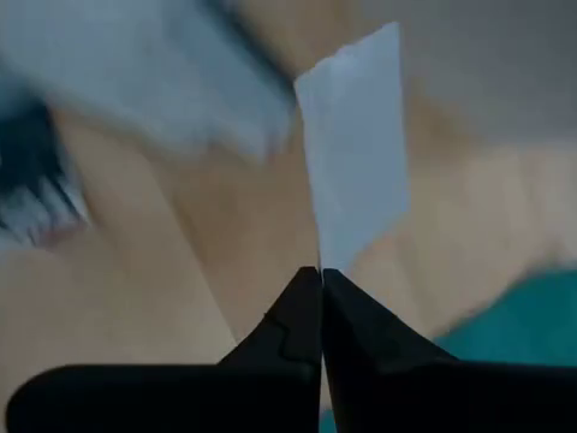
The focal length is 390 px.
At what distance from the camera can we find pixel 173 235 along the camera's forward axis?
24.7cm

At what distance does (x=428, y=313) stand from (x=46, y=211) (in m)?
0.268

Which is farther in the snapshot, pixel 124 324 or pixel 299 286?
pixel 124 324

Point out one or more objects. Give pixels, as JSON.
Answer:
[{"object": "white paper scrap", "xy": [355, 156]}]

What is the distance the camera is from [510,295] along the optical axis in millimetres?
315

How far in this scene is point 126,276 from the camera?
0.782 ft

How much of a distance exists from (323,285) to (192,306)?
0.579ft

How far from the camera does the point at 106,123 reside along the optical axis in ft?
0.780

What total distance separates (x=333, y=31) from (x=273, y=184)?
0.121 m

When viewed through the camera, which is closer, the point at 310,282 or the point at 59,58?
the point at 310,282

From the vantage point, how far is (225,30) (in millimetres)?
257

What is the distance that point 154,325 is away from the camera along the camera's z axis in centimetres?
24.2

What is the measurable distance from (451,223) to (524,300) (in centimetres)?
9.4

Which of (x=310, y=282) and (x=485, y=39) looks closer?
(x=310, y=282)

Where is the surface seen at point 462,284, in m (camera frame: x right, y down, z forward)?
(0.136, 0.053, 0.304)

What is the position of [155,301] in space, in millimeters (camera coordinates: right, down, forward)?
(-84, 53, 242)

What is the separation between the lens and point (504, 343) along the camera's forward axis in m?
0.312

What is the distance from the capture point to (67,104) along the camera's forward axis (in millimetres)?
232
